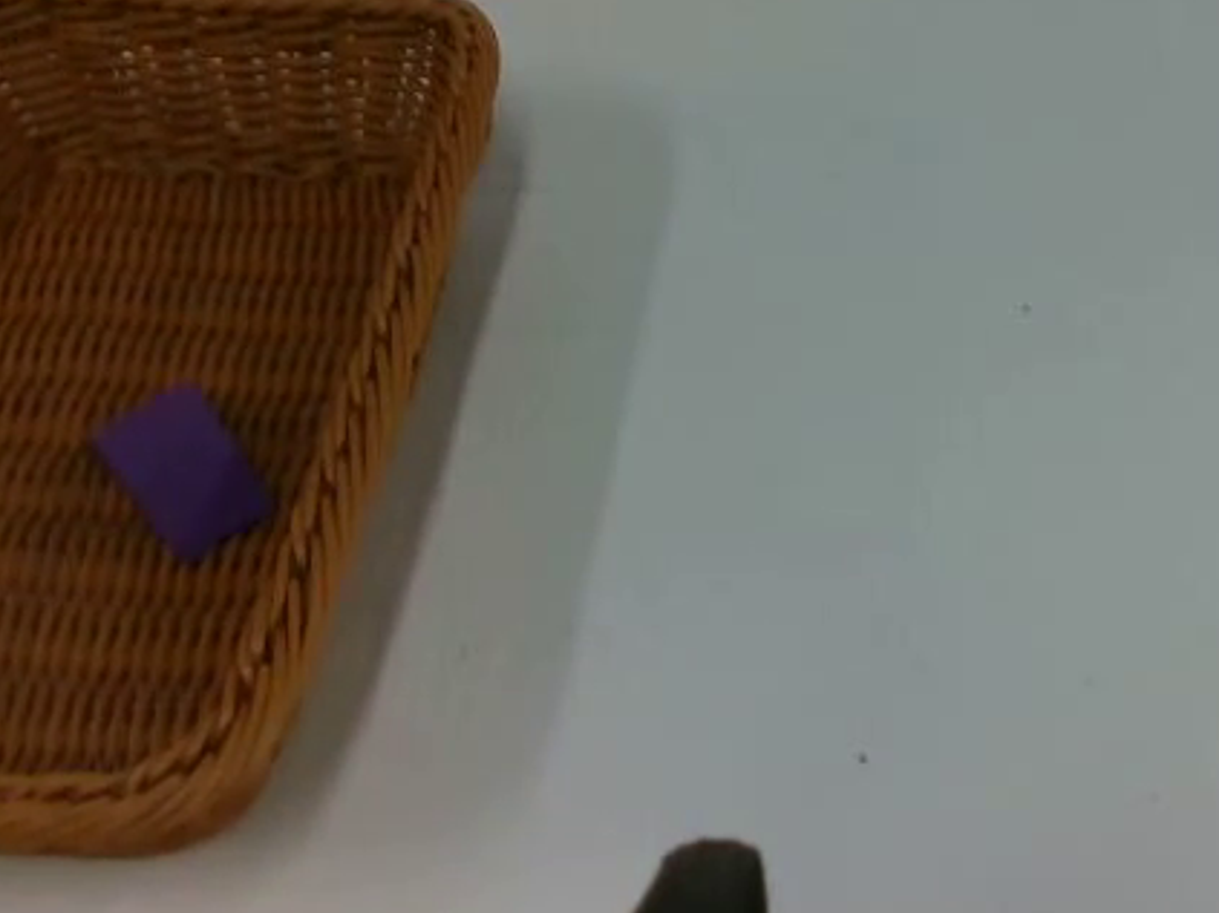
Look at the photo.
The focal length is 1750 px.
What width must the gripper clear to close on the purple block? -> That'd be about 0.03 m.
need distance the basket at pixel [197, 180] to the purple block at pixel [171, 453] -> My estimate is 0.15 m.
Please tell me whether the purple block or the basket is farther from the camera. -> The basket, by depth.
Tell me how long the purple block is, end to end. -> It measures roughly 0.04 m.
